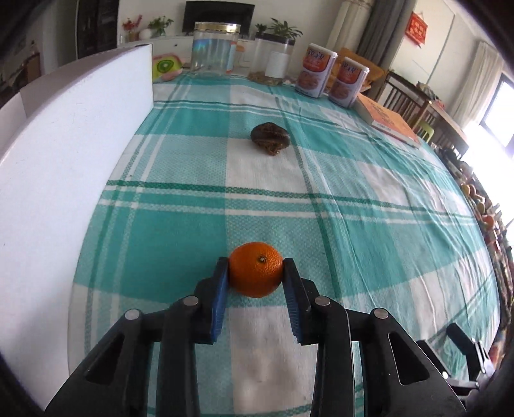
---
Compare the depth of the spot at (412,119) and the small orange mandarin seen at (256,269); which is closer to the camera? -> small orange mandarin seen at (256,269)
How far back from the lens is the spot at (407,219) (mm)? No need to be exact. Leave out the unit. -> 204
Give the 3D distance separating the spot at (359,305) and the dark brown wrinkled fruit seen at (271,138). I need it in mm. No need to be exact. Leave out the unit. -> 176
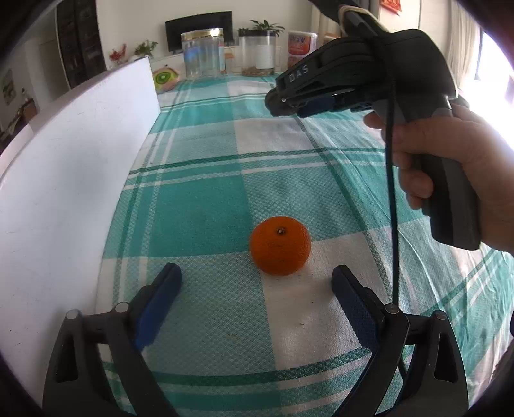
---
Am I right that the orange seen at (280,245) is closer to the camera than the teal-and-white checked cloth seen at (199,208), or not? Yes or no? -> Yes
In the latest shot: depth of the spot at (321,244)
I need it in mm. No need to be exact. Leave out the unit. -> 125
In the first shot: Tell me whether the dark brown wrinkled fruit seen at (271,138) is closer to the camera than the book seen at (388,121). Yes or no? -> Yes
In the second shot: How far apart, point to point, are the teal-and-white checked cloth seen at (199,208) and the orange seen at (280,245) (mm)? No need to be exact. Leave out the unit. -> 73
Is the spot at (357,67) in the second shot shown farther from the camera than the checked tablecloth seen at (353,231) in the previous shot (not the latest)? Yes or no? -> No
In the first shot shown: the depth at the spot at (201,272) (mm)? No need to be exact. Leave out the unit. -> 125
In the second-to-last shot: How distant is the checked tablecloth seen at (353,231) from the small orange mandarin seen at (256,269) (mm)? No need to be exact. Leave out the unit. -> 117
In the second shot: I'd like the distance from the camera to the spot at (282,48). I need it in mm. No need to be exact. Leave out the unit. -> 342
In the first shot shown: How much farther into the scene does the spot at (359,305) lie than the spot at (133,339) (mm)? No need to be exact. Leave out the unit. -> 81
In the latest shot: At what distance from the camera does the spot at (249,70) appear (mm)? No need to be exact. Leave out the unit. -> 368
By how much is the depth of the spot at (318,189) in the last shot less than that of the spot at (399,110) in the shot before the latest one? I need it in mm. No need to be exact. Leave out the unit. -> 1332
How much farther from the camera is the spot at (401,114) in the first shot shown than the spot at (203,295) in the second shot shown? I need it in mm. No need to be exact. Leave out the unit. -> 1376
